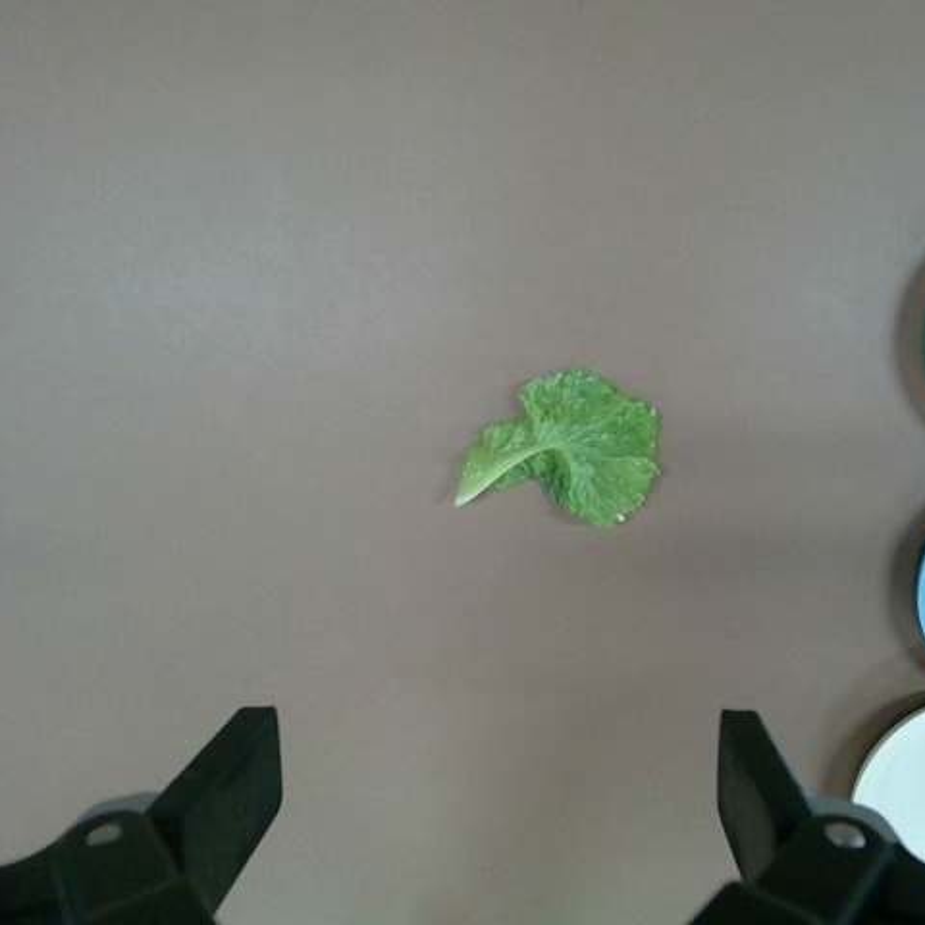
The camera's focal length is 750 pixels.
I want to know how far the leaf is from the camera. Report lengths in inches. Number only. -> 23.6
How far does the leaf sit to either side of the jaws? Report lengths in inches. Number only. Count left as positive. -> -1.6
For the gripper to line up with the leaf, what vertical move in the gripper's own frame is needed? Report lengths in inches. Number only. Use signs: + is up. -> 2.0
